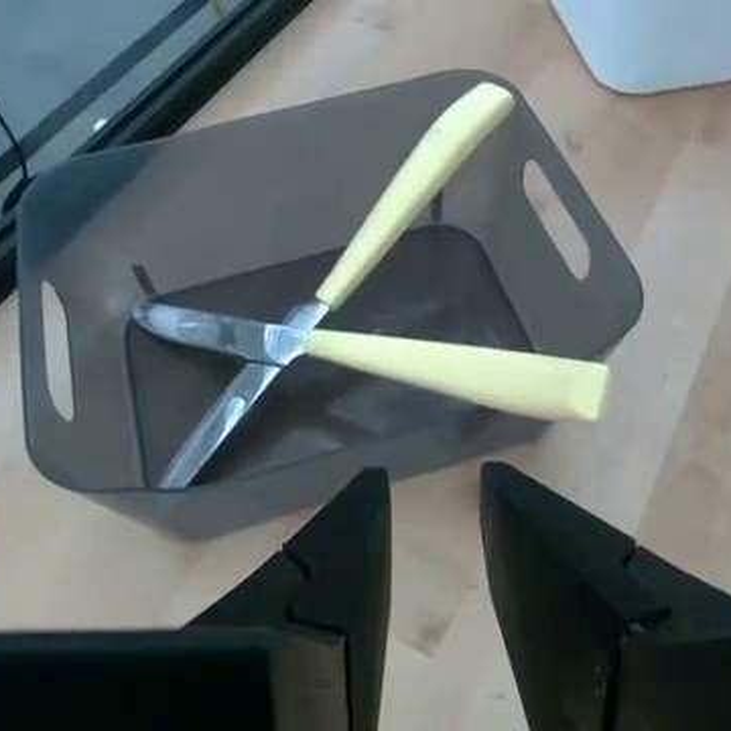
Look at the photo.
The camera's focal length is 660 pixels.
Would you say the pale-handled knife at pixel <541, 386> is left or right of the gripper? Right.
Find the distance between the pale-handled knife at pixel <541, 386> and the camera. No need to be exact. 0.20 meters.
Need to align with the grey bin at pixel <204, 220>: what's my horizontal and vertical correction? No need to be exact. Left 0.08 meters / up 0.02 meters.
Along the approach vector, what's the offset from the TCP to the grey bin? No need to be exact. 0.20 meters.
